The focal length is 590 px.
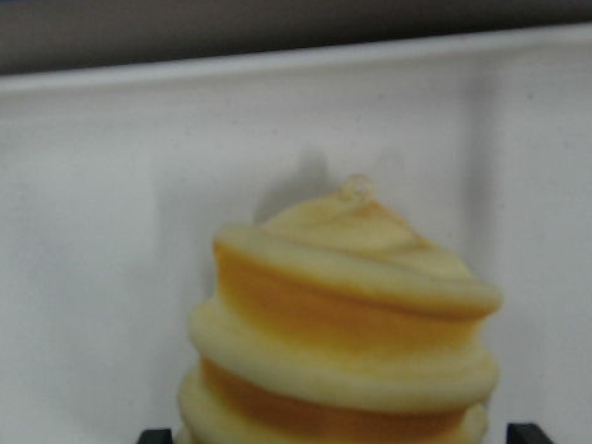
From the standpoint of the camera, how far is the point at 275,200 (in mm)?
136

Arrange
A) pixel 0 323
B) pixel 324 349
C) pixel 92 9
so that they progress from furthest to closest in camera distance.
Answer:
pixel 0 323, pixel 92 9, pixel 324 349

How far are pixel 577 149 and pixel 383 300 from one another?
6.2 cm

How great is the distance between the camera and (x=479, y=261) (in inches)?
5.49

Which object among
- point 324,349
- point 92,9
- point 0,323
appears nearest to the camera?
point 324,349

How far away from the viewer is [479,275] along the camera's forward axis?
0.14 metres

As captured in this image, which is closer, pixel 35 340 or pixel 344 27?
pixel 344 27

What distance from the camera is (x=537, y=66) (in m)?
0.13

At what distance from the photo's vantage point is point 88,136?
13.1cm

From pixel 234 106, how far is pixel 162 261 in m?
0.04

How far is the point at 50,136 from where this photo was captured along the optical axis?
0.431 feet

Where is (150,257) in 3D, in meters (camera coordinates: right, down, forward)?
(-0.034, 0.008, 0.140)

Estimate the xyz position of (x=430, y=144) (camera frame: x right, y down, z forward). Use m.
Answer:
(0.030, -0.017, 0.131)

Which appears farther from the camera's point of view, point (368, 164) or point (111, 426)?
point (111, 426)

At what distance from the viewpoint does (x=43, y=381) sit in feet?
0.50

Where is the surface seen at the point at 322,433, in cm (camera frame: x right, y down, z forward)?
(0.5, 3.8, 10.6)

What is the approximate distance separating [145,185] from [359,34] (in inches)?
2.27

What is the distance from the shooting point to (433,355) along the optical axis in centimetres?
10.7

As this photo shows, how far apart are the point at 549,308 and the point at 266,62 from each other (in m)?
0.09

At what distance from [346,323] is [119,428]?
0.279 ft

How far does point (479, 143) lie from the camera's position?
0.13 m

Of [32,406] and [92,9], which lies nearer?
[92,9]
